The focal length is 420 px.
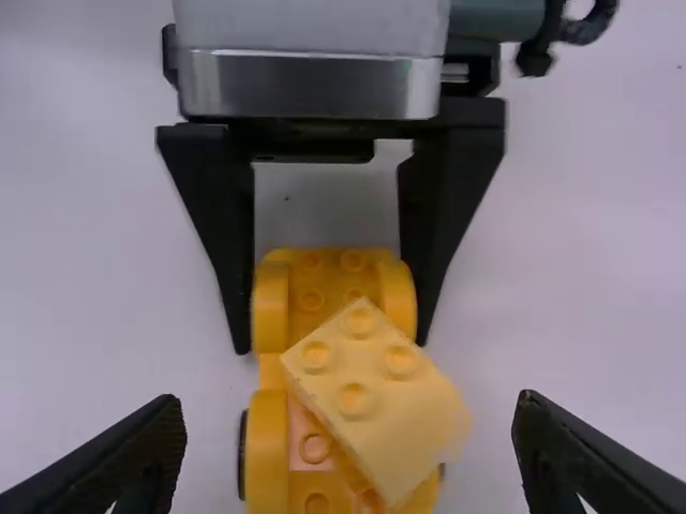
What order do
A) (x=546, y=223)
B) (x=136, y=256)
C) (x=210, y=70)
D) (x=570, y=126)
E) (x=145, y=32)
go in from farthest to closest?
(x=145, y=32) > (x=570, y=126) > (x=546, y=223) > (x=136, y=256) > (x=210, y=70)

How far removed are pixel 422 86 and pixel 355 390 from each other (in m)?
0.080

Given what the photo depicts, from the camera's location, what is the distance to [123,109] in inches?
8.99

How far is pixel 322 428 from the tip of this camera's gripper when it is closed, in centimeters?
2.9

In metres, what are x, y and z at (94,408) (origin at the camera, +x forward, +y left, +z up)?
(0.149, 0.089, -0.053)

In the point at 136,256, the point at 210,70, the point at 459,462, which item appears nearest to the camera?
the point at 210,70

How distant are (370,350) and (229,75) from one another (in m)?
0.083

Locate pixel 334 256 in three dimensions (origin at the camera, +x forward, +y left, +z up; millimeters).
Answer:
(160, 4, 2)

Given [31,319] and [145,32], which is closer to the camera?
[31,319]

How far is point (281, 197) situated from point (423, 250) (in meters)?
0.087

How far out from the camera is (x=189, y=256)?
183mm

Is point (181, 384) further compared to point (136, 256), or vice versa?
point (136, 256)

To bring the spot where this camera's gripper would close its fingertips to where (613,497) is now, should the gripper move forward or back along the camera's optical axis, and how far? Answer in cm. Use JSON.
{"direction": "back", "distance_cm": 3.5}

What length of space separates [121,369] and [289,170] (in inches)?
4.62

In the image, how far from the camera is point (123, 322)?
0.545 feet

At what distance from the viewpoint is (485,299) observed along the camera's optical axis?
0.181 meters

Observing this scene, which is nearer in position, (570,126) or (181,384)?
(181,384)

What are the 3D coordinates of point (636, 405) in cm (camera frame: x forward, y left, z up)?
(16.1, -11.3, -5.6)

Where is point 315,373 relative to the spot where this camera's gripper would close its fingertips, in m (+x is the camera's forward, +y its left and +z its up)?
(0.022, 0.009, 0.004)

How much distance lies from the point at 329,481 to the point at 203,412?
0.059 meters

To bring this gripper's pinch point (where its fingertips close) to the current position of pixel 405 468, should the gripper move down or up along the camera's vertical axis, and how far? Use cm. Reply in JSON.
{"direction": "down", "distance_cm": 1.9}

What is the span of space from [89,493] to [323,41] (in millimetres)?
77

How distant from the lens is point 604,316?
0.181 meters

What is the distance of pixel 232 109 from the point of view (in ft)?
0.225

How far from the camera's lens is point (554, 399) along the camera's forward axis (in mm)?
160

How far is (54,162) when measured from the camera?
207 mm

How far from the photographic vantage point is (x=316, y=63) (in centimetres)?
6.6
